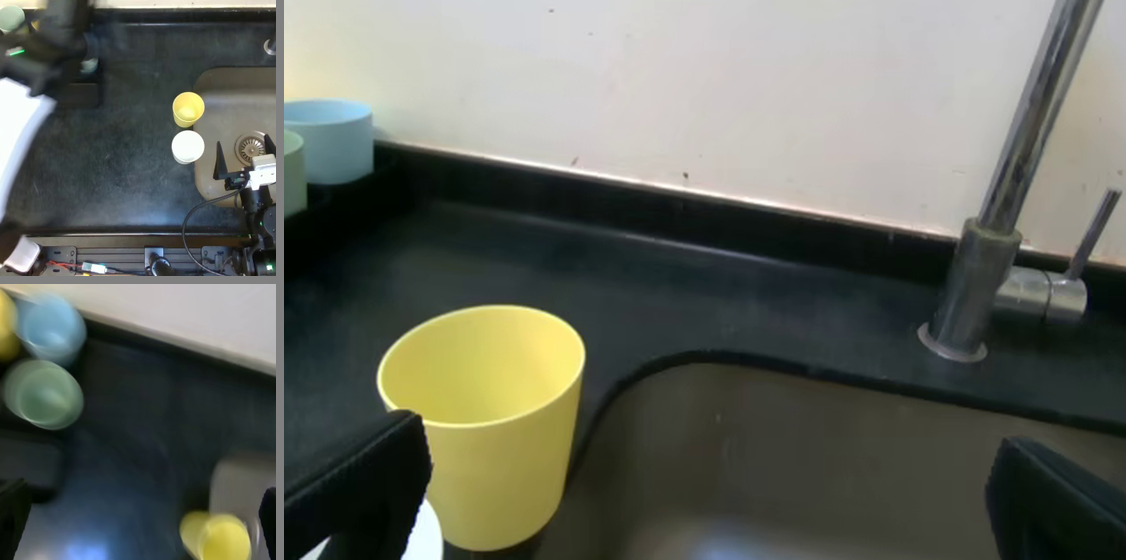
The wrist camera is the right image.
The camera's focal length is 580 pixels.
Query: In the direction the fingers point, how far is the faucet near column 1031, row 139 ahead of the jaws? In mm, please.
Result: About 277 mm
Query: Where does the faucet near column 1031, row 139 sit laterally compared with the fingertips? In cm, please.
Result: Right: 19.1 cm
